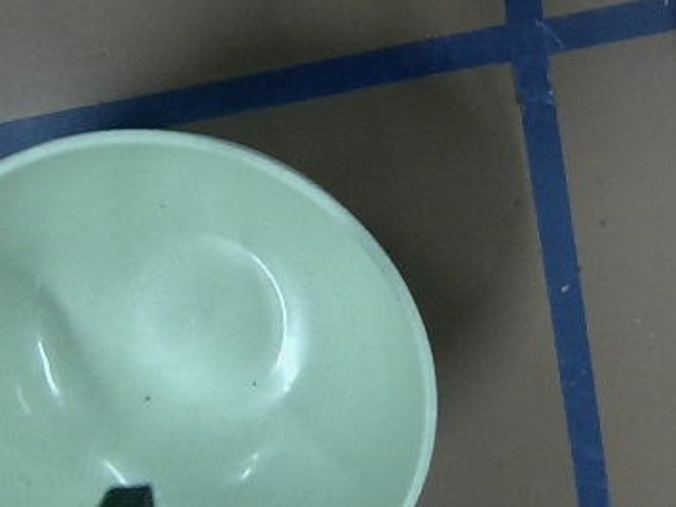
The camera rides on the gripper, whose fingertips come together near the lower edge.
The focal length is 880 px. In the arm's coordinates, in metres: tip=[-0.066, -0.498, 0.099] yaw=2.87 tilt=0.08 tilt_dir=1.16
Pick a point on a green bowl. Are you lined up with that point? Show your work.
Green bowl: at (131, 306)
Where the gripper would land: (406, 394)
Gap right in the image ≈ -0.077 m
Gap up in the image ≈ 0.005 m
Image right, in the arm's axes = (cos(yaw), sin(yaw)) = (cos(2.87), sin(2.87)) = (-0.963, 0.268)
Image up, in the arm's axes = (-sin(yaw), cos(yaw)) = (-0.268, -0.963)
Move = gap right × image right + gap up × image up = -0.077 × (-0.963, 0.268) + 0.005 × (-0.268, -0.963) = (0.073, -0.025) m
Target = tip + move = (-0.066, -0.498) + (0.073, -0.025) = (0.007, -0.523) m
Distance to move = √(0.073² + (-0.025)²) = 0.077 m
Lined up (within 0.02 m)? 0.077 ≥ 0.02, so no
